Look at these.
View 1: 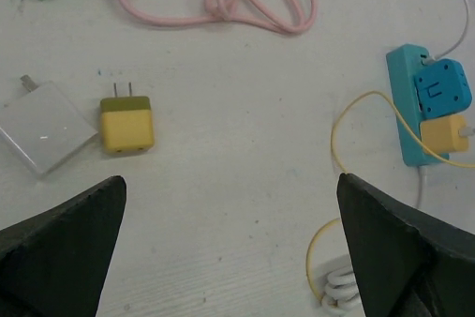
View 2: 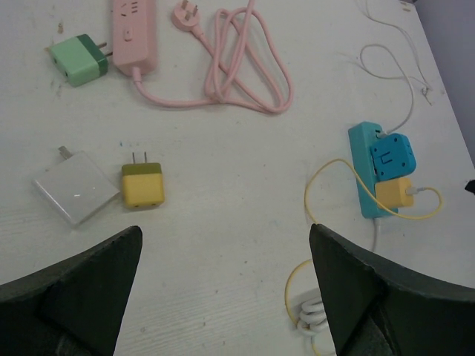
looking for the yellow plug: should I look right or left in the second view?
right
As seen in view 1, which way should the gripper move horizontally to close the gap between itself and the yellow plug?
right
